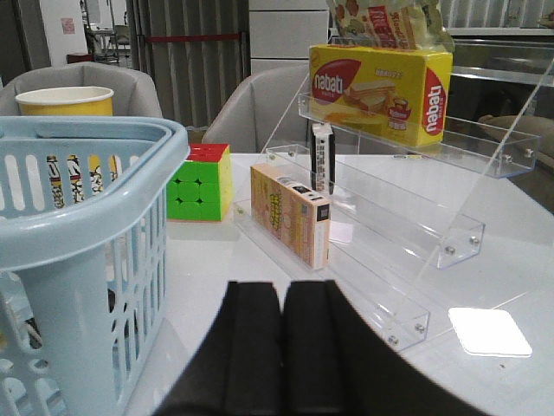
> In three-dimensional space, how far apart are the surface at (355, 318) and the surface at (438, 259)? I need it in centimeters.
29.0
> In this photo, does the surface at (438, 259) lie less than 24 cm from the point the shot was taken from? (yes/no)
No.
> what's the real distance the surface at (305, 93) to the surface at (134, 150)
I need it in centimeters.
28.6
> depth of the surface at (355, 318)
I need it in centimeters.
9.2
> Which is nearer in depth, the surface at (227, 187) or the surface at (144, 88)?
surface at (227, 187)
